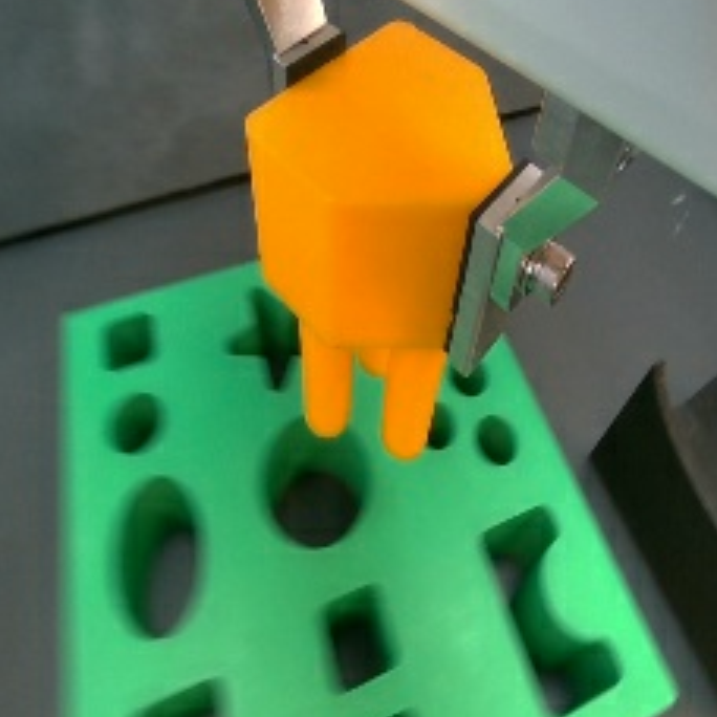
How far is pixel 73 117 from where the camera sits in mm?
350

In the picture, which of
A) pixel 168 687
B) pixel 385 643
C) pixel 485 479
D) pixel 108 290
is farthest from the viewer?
pixel 108 290

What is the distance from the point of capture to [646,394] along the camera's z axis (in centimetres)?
25.5

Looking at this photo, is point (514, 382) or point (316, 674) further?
point (514, 382)

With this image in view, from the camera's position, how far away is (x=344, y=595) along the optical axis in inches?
8.43

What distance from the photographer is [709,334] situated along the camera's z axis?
14.08 inches

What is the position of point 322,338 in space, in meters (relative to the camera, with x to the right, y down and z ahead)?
(-0.010, -0.004, 0.140)

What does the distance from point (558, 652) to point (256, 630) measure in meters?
0.139

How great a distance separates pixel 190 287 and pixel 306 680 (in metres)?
0.172

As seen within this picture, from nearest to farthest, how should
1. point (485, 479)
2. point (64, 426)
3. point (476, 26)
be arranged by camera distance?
point (476, 26), point (485, 479), point (64, 426)

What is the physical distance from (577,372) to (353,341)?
0.250 metres

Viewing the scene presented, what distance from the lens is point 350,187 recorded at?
4.50 inches

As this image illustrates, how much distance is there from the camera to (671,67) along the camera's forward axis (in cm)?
6.3

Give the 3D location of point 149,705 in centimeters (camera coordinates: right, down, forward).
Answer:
(-8.1, 10.1, 19.0)

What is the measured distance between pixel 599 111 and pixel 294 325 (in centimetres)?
23.8

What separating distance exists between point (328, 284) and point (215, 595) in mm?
134

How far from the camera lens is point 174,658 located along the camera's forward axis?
0.197 meters

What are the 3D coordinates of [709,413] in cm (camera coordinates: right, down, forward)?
(22.4, 2.6, 31.3)

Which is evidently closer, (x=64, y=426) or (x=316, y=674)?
(x=316, y=674)

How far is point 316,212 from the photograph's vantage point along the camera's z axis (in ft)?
0.381

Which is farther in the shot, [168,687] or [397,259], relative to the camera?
[168,687]

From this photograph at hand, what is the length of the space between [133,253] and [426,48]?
0.282 m

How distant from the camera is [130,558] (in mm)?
233
